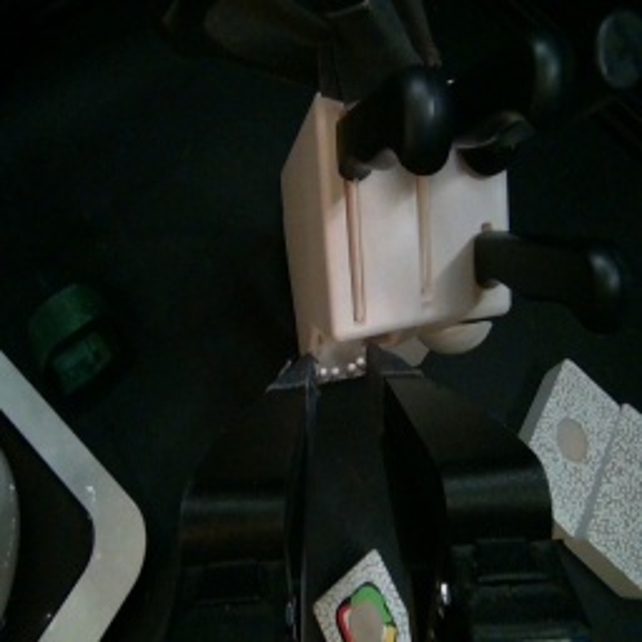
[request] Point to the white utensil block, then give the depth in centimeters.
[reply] (379, 239), 13.4 cm
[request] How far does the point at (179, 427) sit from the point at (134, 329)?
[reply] around 5.6 cm
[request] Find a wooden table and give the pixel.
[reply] can't see any wooden table
